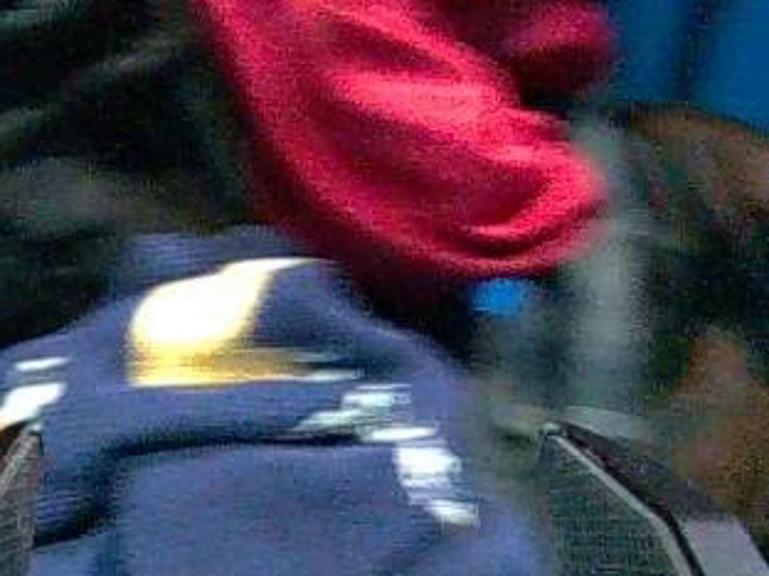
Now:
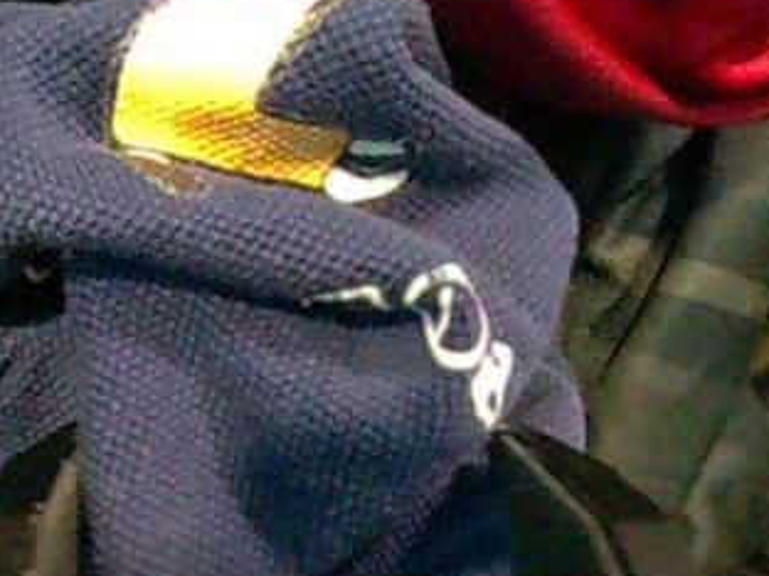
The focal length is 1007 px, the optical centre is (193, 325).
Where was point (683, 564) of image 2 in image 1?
on the gripper
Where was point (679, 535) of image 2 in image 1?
on the gripper
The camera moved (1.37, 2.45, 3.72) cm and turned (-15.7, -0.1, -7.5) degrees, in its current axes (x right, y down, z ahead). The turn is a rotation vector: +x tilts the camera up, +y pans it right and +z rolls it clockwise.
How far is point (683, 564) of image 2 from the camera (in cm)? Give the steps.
In image 1: it moves with the camera, so can't triangulate
Estimated depth ≈ 8.1 cm
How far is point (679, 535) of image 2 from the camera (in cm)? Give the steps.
In image 1: it moves with the camera, so can't triangulate
Estimated depth ≈ 8.3 cm
